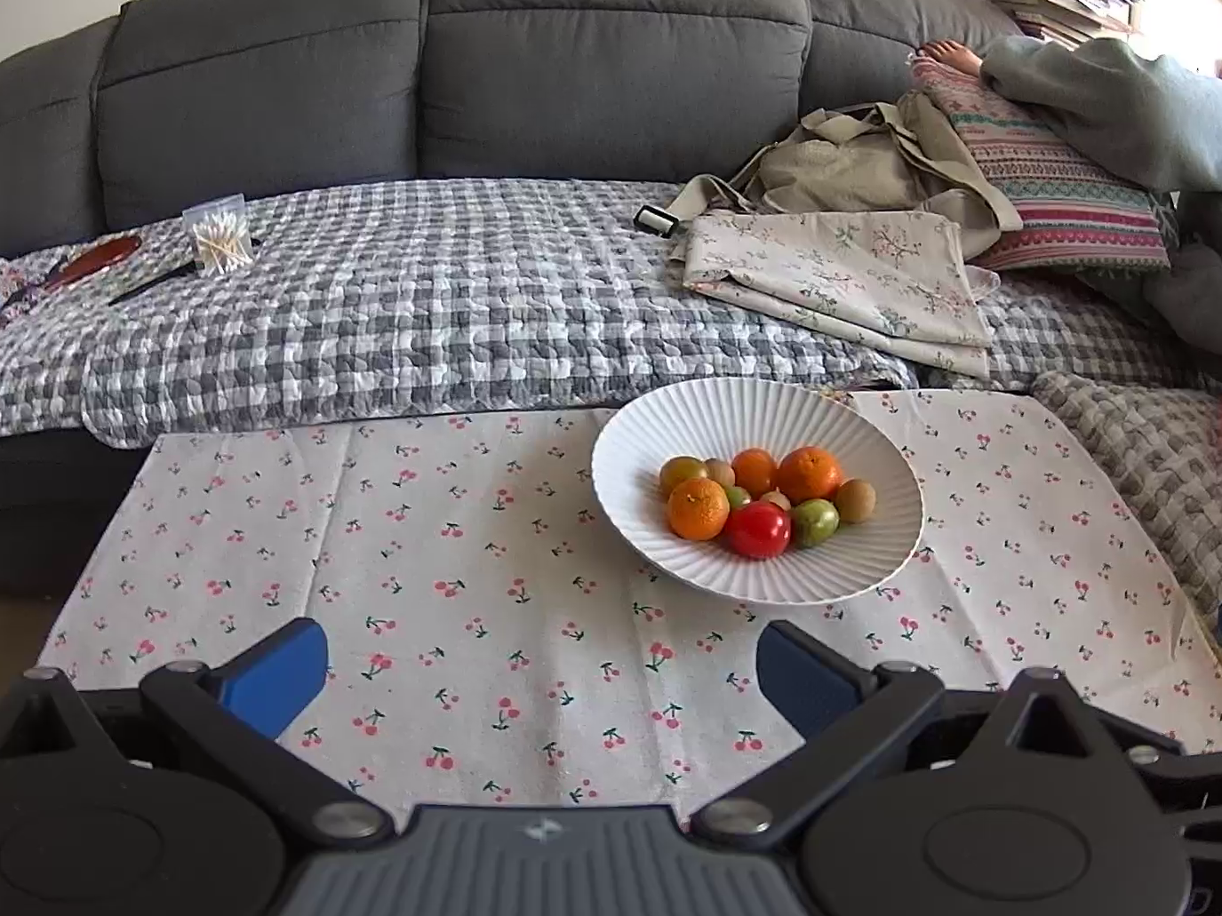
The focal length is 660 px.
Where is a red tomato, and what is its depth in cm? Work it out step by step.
Pixel: (759, 530)
Edges: (748, 559), (768, 504)
Span in pixels = sqrt((768 - 748)^2 + (559 - 504)^2) = 59 px
Physical span: about 3.3 cm
Distance = focal length * physical span / span in pixels = 660 * 3.3 / 59 = 36.9 cm
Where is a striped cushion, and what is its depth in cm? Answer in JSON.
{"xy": [1057, 193], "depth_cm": 54.1}
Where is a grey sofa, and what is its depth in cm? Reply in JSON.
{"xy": [461, 95], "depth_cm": 85.7}
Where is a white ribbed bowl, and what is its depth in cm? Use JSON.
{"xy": [870, 450], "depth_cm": 41.8}
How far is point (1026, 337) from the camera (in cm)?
53.2
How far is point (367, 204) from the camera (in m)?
0.802
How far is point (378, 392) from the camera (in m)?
0.509
